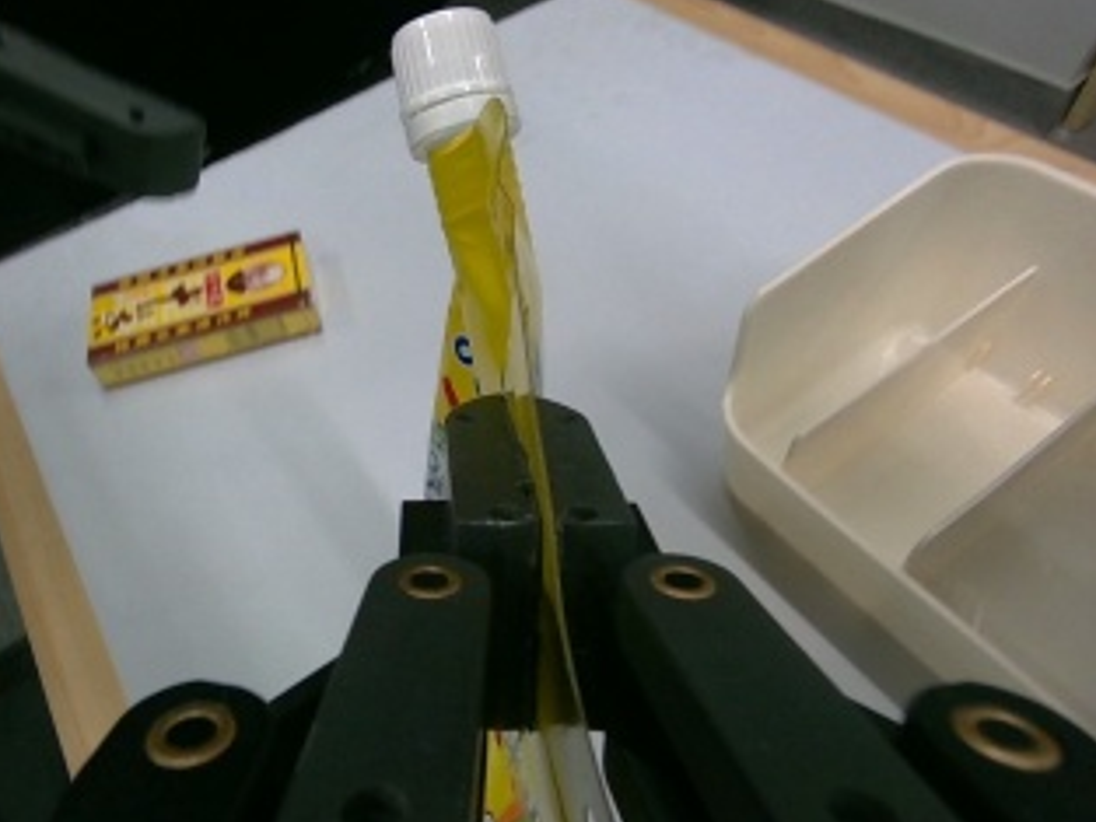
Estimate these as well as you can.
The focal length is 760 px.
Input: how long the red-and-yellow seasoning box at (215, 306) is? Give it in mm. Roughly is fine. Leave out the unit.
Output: 120
